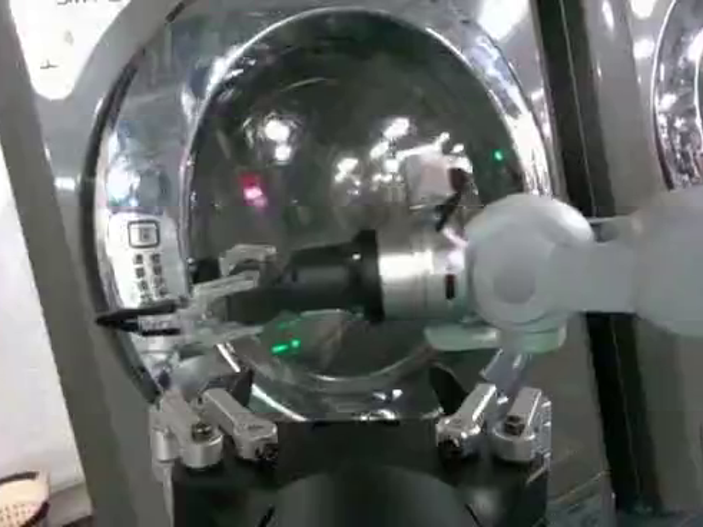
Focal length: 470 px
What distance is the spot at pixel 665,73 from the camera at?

~0.73 meters

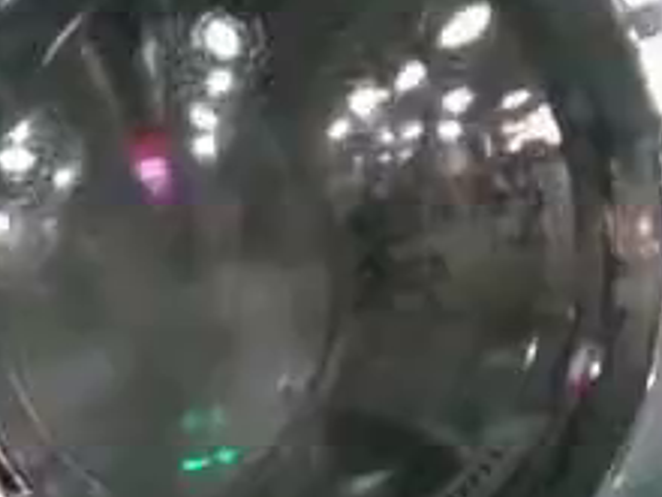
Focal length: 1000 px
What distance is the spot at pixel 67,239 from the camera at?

~0.51 meters

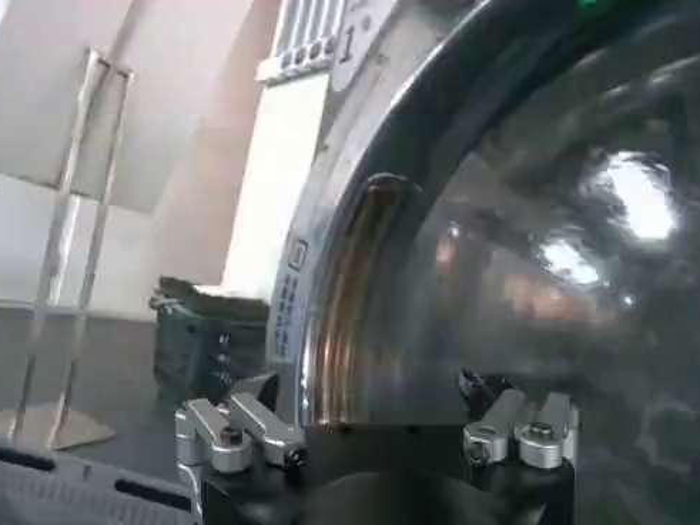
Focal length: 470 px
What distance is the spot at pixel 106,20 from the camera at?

~1.25 meters

